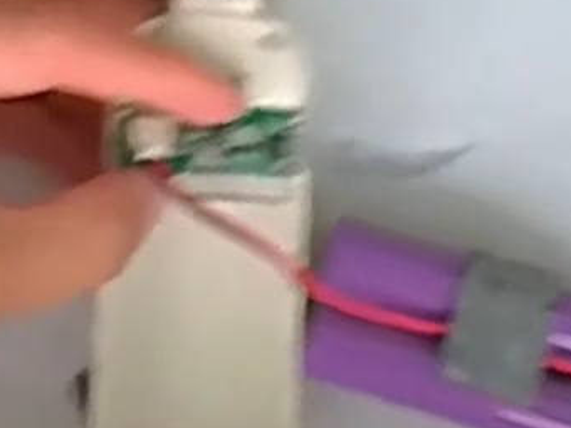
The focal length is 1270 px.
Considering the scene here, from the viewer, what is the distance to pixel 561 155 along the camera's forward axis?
0.297 meters

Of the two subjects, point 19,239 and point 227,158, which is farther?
point 227,158

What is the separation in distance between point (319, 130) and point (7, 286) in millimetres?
86

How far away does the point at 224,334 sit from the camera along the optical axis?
0.980ft

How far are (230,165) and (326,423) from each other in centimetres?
6.4

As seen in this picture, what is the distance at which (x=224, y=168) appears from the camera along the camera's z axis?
0.272 meters

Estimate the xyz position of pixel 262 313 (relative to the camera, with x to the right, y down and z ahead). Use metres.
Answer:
(-0.005, 0.023, 0.303)

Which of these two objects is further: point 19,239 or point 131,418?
point 131,418

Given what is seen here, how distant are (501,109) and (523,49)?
15 millimetres

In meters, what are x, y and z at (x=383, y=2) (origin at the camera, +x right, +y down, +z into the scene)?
(0.023, -0.049, 0.292)

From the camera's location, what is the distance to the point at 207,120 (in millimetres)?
261

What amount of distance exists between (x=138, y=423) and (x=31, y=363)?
0.028 m

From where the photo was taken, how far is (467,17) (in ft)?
0.967

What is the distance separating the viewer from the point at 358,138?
293 millimetres

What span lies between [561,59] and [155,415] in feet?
0.406

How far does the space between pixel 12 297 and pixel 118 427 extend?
0.056 meters

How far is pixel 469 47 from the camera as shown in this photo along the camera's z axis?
295 mm

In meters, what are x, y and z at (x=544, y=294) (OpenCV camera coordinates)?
(0.055, 0.017, 0.276)

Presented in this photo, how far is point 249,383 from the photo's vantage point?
299 mm

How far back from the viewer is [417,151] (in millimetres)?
295

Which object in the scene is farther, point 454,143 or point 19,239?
point 454,143
